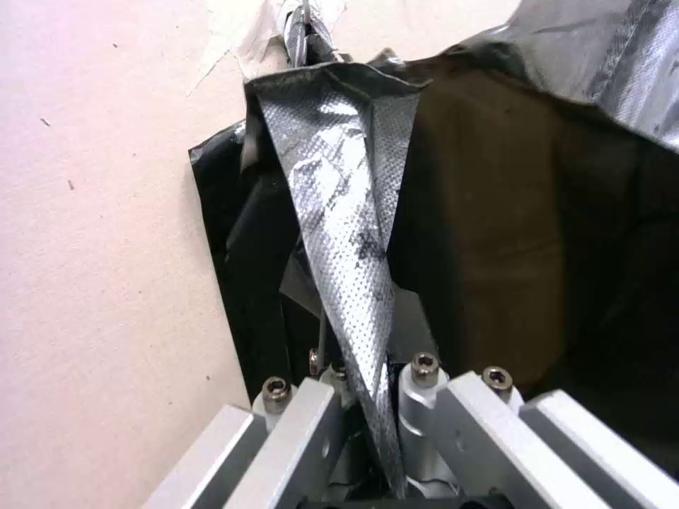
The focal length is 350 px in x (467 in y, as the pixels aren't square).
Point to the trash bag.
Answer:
(340, 233)

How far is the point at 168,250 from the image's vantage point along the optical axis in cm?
30.6

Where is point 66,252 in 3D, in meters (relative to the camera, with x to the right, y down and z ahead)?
(-0.220, -0.003, 0.277)

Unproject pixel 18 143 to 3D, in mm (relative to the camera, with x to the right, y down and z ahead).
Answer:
(-244, -65, 261)

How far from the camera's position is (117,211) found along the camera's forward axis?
28.9 cm

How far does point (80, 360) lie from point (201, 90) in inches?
7.96

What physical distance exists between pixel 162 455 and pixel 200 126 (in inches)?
9.57

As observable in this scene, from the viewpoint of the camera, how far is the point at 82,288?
0.282 m

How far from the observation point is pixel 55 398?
28.5 cm

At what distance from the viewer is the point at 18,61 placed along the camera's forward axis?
0.257 metres

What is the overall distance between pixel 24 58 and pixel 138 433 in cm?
25.1

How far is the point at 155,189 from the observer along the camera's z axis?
300 mm

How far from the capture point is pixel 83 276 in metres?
0.281

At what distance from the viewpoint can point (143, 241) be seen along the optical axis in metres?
0.298

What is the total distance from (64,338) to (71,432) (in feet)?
0.214
